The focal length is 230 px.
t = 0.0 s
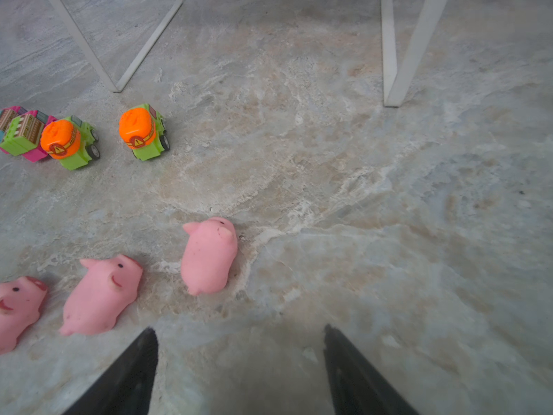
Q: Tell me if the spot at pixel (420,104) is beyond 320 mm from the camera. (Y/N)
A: N
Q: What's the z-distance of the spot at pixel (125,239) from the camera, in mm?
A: 162 mm
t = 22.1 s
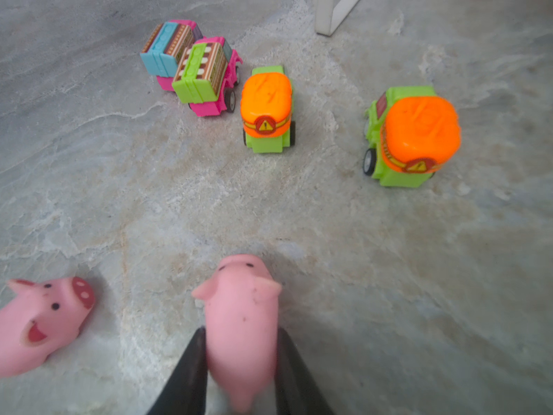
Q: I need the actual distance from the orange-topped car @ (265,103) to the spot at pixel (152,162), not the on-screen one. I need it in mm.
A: 86 mm
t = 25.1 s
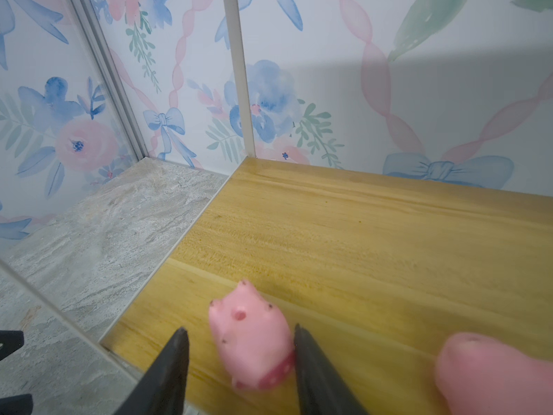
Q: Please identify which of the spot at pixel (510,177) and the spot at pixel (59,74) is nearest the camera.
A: the spot at pixel (510,177)
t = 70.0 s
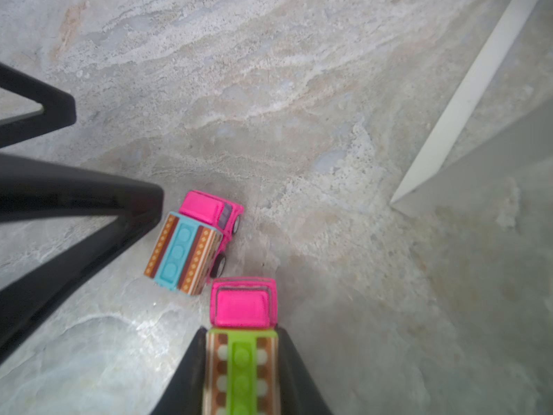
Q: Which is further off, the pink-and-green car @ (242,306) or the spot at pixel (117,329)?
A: the spot at pixel (117,329)
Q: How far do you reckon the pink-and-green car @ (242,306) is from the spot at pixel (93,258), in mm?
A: 52 mm
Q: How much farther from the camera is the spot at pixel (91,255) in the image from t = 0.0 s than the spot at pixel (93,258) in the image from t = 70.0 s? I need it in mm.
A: 93 mm
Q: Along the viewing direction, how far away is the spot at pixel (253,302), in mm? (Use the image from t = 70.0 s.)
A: 87 mm
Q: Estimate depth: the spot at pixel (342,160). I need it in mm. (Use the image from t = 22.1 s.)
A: 142 mm
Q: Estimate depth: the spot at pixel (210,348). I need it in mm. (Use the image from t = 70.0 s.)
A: 77 mm
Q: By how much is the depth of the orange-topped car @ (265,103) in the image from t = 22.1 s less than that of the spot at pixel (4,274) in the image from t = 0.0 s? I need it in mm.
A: 36 mm
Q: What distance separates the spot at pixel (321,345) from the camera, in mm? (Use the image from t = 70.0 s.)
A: 120 mm
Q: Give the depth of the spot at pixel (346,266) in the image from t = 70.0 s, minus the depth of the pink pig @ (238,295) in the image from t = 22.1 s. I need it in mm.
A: 44 mm
